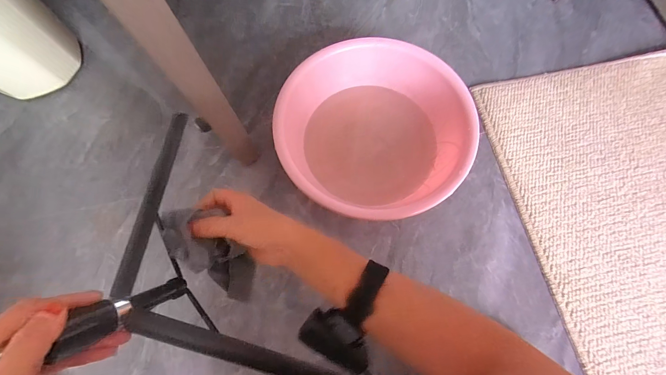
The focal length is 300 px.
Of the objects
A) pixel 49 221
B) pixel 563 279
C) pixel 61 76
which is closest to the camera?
pixel 563 279

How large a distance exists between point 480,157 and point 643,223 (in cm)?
33.8

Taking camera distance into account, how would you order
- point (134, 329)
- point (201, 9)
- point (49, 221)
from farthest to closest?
point (201, 9), point (49, 221), point (134, 329)

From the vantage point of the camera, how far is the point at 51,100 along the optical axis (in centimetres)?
72.5

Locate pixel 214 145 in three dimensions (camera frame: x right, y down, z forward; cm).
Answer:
(-26.3, -9.4, 66.1)

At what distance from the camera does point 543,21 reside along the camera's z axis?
0.80 m

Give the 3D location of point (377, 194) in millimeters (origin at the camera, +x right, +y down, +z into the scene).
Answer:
(91, 15, 614)

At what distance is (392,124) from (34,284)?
0.79 metres

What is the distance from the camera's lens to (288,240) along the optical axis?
1.029 ft

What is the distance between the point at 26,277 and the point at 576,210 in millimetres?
1105

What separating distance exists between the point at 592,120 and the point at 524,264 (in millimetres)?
391

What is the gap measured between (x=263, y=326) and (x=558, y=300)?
554mm

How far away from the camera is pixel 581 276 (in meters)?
0.57

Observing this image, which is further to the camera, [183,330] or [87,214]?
[87,214]

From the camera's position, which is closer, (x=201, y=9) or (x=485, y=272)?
(x=485, y=272)

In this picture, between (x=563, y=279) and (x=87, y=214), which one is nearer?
(x=563, y=279)

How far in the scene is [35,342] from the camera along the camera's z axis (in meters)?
0.21

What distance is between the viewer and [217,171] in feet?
2.12

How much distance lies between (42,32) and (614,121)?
1.29m

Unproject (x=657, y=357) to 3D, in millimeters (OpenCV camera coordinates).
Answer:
(575, 301, 525)

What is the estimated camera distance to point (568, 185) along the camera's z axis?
0.62 meters

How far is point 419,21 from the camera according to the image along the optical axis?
768 mm

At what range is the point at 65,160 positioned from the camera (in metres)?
0.67
